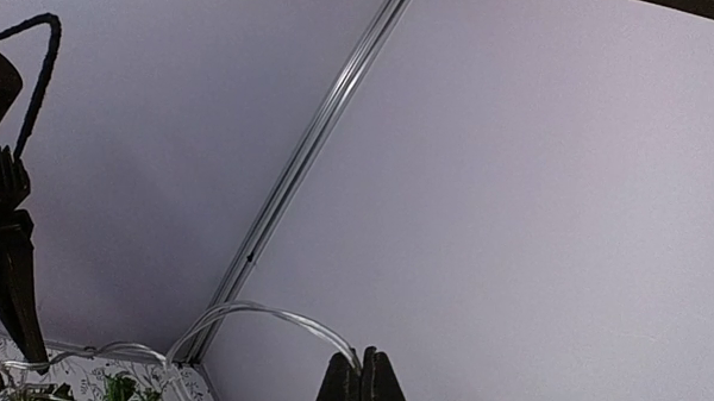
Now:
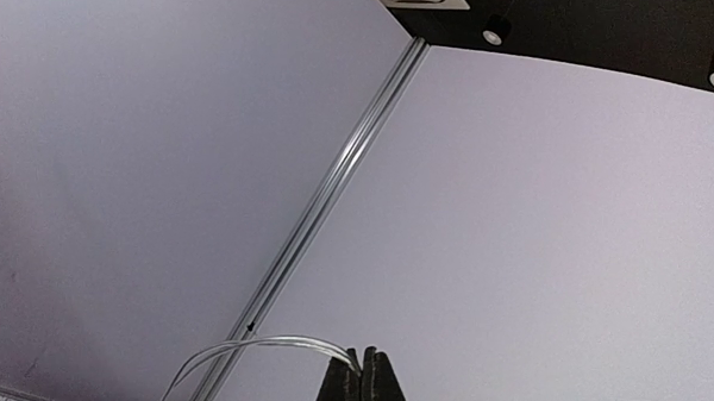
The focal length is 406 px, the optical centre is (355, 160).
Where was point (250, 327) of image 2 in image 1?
[250, 258]
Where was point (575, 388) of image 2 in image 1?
[569, 319]
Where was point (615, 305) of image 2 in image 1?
[612, 233]
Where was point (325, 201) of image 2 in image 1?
[322, 129]
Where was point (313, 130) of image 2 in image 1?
[308, 57]
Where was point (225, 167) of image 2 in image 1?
[219, 96]
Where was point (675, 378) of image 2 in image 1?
[671, 315]
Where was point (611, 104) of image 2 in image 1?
[610, 28]
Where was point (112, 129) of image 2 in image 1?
[105, 64]
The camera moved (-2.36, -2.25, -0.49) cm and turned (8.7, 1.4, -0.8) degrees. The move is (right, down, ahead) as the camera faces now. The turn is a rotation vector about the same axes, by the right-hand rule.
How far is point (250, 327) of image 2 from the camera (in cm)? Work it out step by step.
In image 1: (250, 258)
Lens distortion: too large to triangulate
Depth ≈ 72.5 cm
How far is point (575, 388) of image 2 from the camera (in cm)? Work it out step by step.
In image 1: (569, 319)
Lens distortion: too large to triangulate
Depth ≈ 36.0 cm
